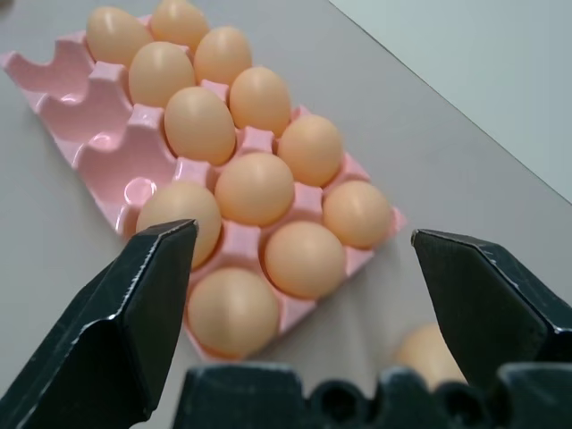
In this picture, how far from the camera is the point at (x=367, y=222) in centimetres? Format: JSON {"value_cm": 19}
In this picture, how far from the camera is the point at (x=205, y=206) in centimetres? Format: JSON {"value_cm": 17}
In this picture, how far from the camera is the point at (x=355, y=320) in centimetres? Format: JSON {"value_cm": 20}
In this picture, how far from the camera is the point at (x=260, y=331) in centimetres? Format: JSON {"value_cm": 15}
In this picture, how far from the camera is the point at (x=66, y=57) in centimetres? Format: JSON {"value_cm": 23}
